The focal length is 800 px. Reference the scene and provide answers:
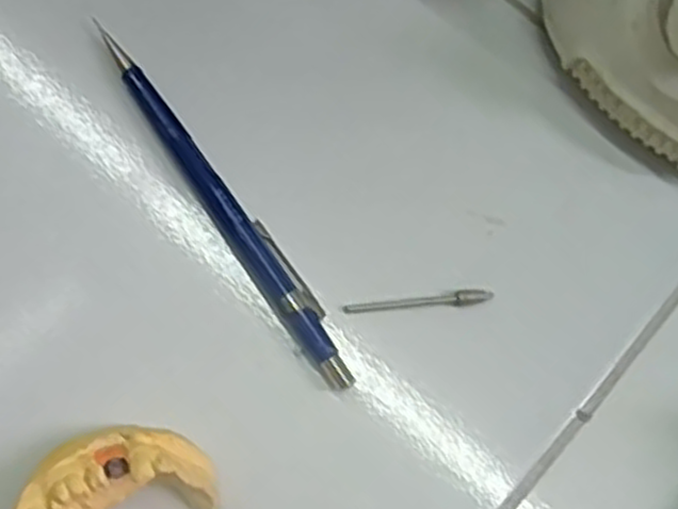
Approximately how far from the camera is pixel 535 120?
0.269 m

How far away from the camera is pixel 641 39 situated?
0.245 metres

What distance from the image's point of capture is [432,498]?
235 mm

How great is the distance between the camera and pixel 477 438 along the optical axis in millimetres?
242

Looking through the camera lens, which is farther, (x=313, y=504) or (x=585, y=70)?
(x=585, y=70)

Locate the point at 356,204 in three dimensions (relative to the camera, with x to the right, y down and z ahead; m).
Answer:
(0.006, -0.016, 0.271)

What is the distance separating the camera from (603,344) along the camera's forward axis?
0.253 metres

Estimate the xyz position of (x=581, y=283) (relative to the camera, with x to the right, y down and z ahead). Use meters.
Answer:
(0.076, 0.010, 0.258)

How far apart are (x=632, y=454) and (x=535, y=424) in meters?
0.030

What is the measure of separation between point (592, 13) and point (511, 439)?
130 millimetres

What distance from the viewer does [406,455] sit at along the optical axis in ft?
0.780

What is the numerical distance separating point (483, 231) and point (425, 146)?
3.4cm

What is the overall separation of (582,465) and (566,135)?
10.5 cm

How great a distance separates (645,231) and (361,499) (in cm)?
12.5

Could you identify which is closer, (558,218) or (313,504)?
(313,504)

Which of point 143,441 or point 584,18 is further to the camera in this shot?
point 584,18

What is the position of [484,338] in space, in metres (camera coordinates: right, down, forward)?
(0.045, 0.026, 0.251)

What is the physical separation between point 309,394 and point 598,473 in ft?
0.294

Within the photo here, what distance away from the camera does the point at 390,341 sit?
247mm

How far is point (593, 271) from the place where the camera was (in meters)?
0.260

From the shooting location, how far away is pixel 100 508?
0.216 meters
